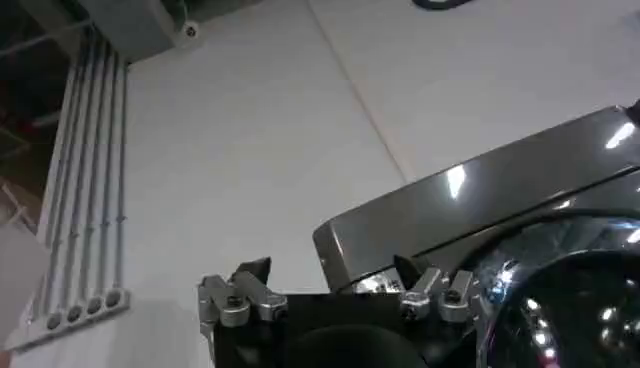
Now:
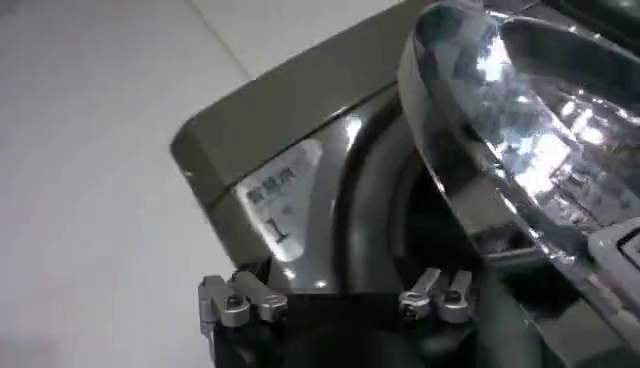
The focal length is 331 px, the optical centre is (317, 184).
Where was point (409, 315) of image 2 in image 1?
on the gripper
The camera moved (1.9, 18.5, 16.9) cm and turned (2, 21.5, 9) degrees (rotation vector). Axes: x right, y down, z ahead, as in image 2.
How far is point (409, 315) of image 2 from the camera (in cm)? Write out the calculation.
Match in image 1: it moves with the camera, so can't triangulate
Estimated depth ≈ 26.8 cm
